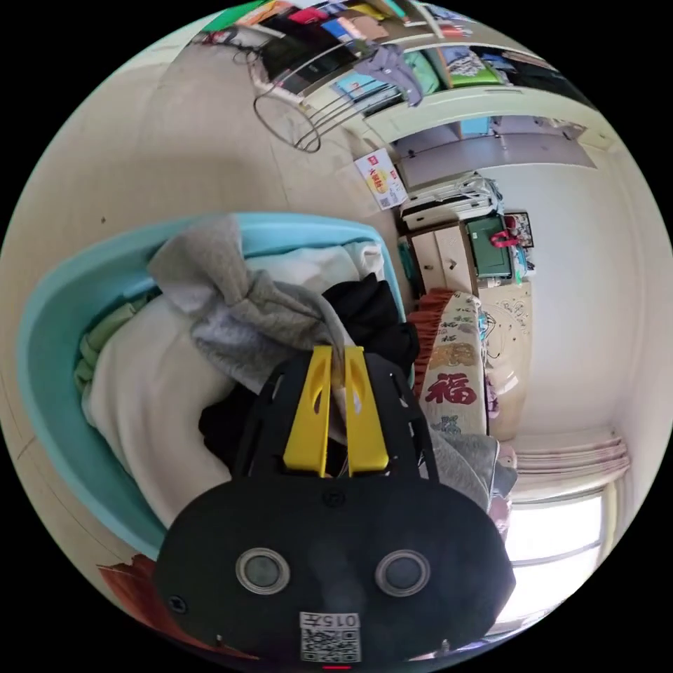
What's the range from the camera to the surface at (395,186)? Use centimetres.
109.5 centimetres

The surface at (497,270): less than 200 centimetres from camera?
Yes

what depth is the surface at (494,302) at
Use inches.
63.3 inches

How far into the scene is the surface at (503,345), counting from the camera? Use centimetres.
173.6 centimetres

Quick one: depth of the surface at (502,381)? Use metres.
1.883 metres

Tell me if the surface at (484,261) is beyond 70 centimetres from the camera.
Yes

